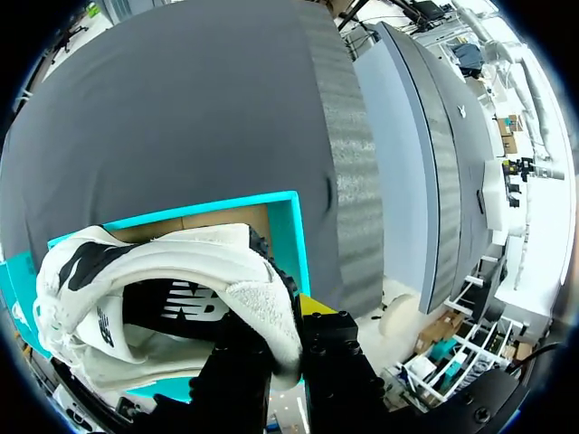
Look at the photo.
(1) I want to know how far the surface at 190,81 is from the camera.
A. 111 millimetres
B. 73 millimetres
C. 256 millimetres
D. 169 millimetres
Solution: C
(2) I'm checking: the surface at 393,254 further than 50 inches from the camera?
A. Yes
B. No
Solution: B
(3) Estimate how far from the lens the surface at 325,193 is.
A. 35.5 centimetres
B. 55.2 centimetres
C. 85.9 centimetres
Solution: A
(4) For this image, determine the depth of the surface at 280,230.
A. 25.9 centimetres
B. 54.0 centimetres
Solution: A
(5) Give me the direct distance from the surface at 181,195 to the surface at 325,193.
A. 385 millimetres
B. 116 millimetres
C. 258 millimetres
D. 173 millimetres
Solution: C
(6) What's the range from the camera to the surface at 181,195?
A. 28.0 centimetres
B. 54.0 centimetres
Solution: A
